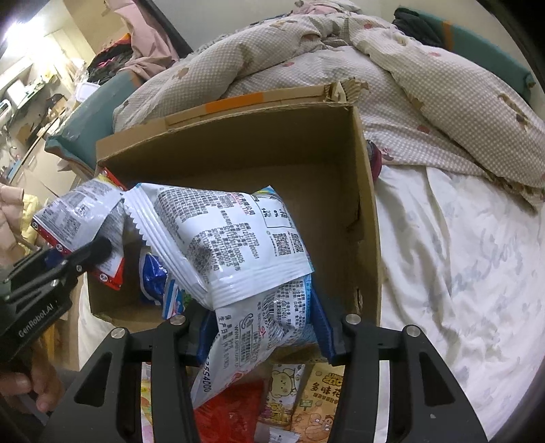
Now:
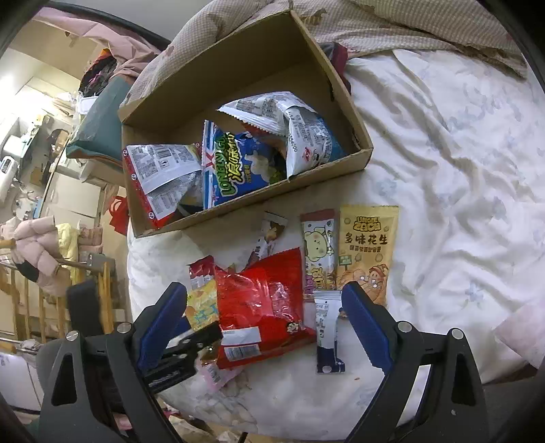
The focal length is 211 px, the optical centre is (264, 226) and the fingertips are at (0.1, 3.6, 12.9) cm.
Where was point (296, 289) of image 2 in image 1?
[253, 415]
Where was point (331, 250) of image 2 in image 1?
[295, 392]
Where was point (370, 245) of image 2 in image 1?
[333, 396]
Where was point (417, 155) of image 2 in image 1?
[410, 317]
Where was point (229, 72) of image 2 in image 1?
[241, 149]
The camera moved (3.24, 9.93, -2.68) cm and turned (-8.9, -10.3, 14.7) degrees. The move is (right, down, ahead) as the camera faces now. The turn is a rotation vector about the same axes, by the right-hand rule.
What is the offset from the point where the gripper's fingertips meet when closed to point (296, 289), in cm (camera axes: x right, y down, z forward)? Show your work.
In image 1: (253, 415)
Lens distortion: too large to triangulate
Estimated depth: about 19.3 cm
Right of the camera: about 3.1 cm
Down from the camera: about 6.0 cm
Offset = (right, down, depth) - fingertips = (3.1, 6.0, 19.3) - (0.1, 3.6, 12.9) = (3.0, 2.4, 6.4) cm
Would closing now pinch that exact spot? no
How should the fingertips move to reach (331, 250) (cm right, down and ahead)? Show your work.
In image 1: (295, 392)
Lens distortion: too large to triangulate
Estimated depth: about 19.8 cm
Right of the camera: about 6.6 cm
Down from the camera: about 2.4 cm
Offset = (right, down, depth) - fingertips = (6.6, 2.4, 19.8) - (0.1, 3.6, 12.9) = (6.5, -1.2, 6.9) cm
Would closing now pinch that exact spot? no
